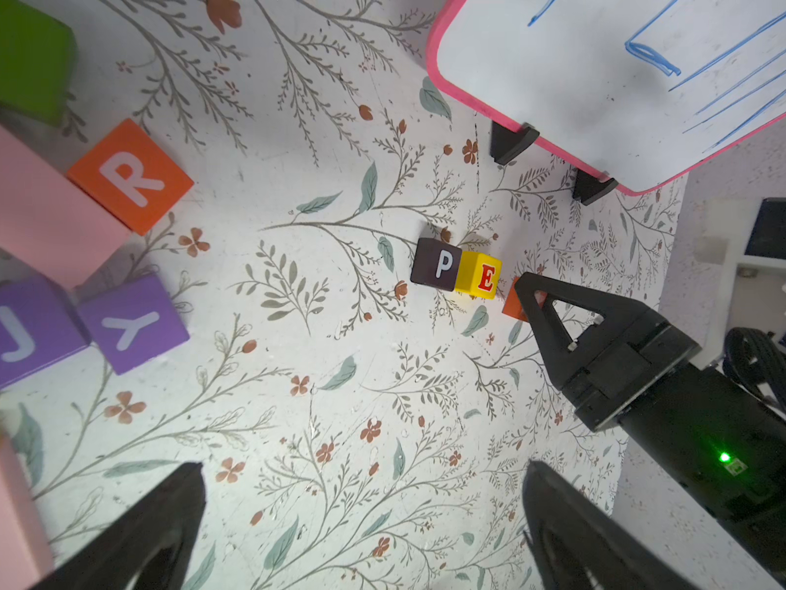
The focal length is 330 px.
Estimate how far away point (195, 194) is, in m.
0.15
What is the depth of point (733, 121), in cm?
27.7
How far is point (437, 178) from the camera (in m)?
0.23
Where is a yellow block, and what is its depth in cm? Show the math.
Pixel: (478, 279)
Endpoints: (474, 295), (483, 254)
Apparent size = √((483 − 474)² + (295 − 254)²) = 42 px
Physical size ≈ 2.9 cm
Depth = focal length × physical size ÷ apparent size = 330 × 2.9 ÷ 42 = 22.8 cm
